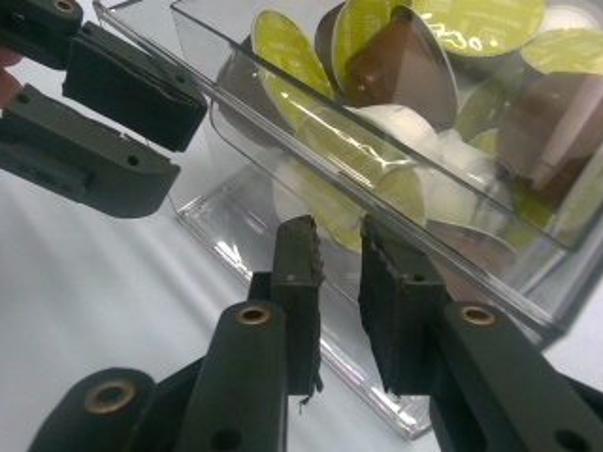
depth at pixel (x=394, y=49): 16.3 centimeters
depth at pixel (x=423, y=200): 9.8 centimeters
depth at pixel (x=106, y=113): 13.6 centimeters
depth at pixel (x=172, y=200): 22.3 centimeters
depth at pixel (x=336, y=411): 16.1 centimeters
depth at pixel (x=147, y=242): 20.8 centimeters
